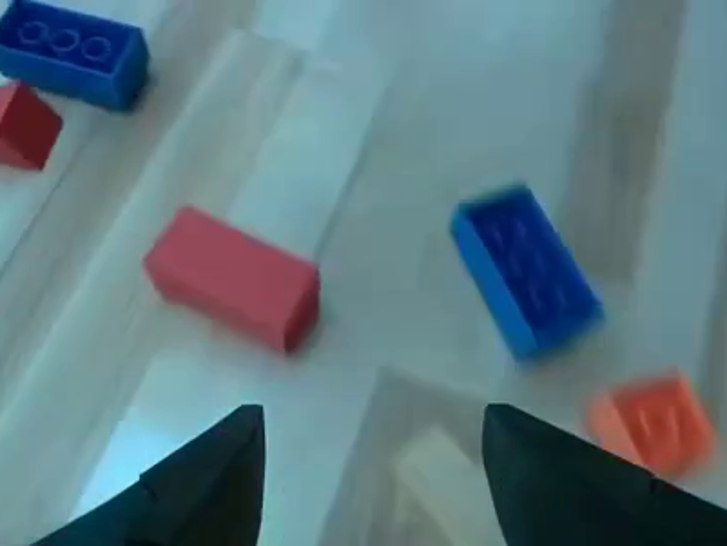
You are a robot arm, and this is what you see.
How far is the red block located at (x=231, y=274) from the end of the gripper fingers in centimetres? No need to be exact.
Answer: 12
